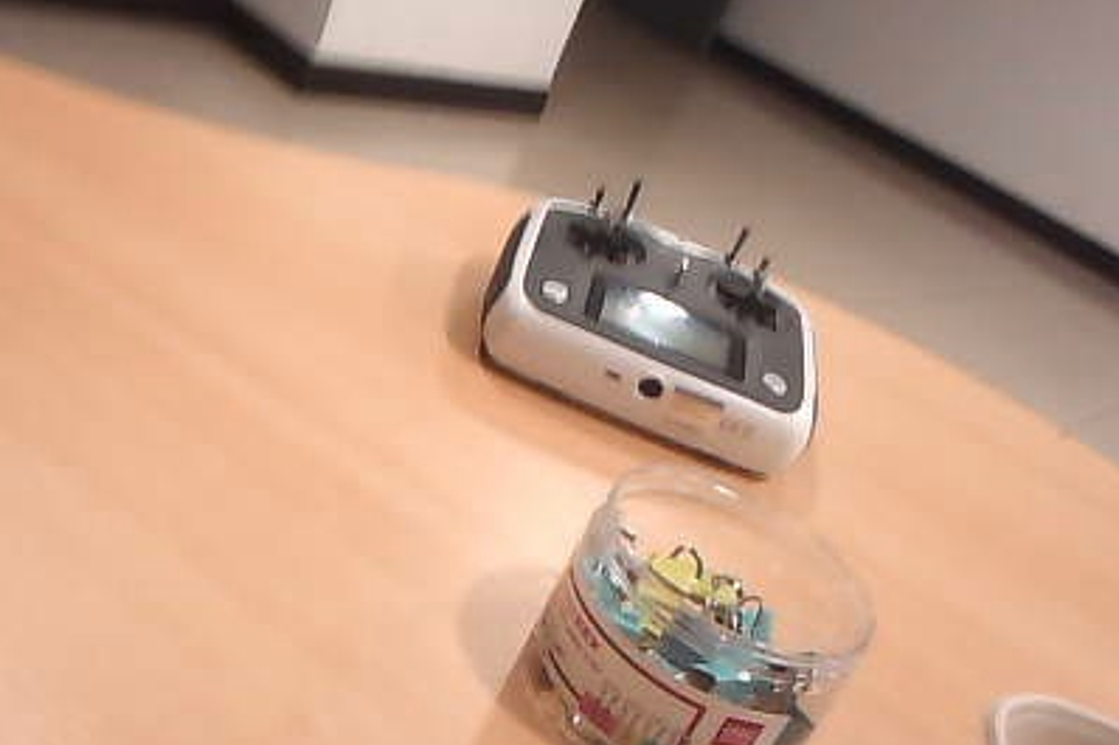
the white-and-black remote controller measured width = 0.172 meters
